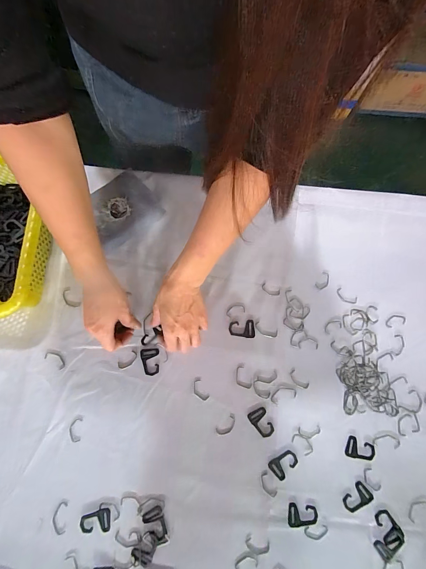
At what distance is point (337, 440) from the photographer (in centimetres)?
43.0

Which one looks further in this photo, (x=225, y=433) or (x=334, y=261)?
(x=334, y=261)

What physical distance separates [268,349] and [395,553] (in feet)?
1.08

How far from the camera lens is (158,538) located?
1.296 ft

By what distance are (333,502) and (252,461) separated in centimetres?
13.0

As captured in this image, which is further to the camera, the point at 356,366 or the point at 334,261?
the point at 334,261

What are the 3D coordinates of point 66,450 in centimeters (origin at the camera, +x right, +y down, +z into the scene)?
(-22.0, 25.0, 41.9)

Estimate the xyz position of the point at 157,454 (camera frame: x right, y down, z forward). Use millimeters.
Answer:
(-84, 257, 423)

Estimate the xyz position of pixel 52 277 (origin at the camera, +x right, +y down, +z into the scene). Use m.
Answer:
(-0.275, -0.012, 0.478)

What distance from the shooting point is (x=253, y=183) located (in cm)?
29.2

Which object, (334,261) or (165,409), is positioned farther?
(334,261)

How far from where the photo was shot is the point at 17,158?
0.28 meters

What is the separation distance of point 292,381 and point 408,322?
0.735 feet

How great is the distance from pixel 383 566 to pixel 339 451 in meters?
0.15

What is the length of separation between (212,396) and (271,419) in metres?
0.10

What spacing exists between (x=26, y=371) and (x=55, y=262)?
7.11 inches

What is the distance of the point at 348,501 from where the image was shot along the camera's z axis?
41.0 centimetres

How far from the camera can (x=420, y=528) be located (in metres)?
0.40

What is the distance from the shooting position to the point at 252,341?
458mm

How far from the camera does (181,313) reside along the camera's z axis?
1.280 feet

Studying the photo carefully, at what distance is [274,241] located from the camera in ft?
1.64
